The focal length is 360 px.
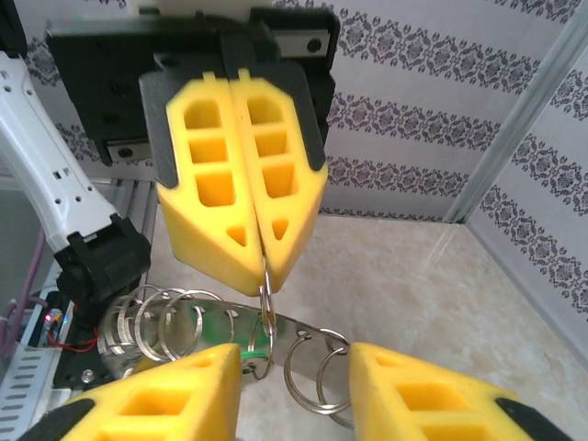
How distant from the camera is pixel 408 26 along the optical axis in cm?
61.9

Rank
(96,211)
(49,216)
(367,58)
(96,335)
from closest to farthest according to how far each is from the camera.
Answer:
(49,216) < (96,211) < (96,335) < (367,58)

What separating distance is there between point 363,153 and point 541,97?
38.1 centimetres

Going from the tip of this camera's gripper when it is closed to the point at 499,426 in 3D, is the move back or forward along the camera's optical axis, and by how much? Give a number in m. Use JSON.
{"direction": "back", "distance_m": 0.037}

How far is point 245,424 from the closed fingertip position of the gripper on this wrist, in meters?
0.37

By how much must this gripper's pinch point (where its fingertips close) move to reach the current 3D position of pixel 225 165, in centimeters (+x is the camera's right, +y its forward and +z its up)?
(-2.0, 1.0, 5.2)

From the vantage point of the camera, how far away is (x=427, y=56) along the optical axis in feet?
2.17

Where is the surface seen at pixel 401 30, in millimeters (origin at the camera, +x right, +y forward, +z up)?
(185, 621, 335)

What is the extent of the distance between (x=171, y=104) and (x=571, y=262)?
81.0 cm

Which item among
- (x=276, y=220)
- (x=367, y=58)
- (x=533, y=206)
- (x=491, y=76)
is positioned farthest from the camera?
(x=533, y=206)

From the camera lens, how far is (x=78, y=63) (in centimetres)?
11.4

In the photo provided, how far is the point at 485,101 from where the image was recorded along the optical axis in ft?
2.45

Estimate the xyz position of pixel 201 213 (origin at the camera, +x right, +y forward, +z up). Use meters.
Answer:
(-0.025, 0.098, 0.003)

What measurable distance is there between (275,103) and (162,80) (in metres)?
0.04

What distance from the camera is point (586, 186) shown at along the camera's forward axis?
2.173 ft

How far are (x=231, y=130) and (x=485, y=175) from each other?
35.20 inches

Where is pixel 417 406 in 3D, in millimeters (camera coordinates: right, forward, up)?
(25, 72, -37)

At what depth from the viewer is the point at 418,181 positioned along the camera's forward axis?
85.7cm

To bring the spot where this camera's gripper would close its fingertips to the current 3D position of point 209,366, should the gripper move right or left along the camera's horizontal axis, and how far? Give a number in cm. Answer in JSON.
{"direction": "left", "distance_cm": 1.9}

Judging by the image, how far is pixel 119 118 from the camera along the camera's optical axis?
134 mm

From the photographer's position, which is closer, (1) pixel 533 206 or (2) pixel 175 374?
(2) pixel 175 374

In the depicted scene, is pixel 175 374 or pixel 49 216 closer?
pixel 175 374

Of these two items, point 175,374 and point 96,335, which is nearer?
point 175,374

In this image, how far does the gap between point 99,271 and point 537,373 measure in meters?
0.65

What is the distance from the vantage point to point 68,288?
1.246 ft

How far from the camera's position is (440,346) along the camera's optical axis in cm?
56.5

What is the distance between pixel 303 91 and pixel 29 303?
0.51m
